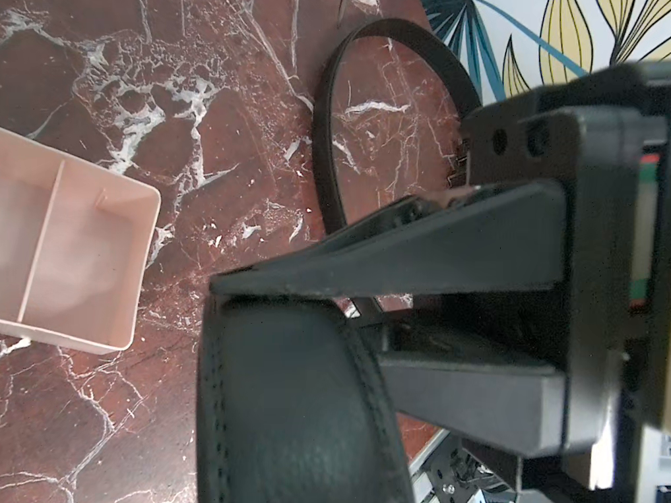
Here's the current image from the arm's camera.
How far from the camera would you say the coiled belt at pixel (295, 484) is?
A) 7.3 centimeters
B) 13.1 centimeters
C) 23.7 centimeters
A
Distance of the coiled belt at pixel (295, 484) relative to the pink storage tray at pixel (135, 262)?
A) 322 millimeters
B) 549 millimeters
A
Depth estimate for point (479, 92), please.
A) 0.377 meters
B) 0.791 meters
B
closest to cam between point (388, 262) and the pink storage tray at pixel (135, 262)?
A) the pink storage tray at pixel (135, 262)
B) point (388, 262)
B
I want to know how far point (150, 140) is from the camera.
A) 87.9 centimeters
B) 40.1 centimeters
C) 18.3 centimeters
B
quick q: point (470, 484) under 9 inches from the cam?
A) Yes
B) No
B
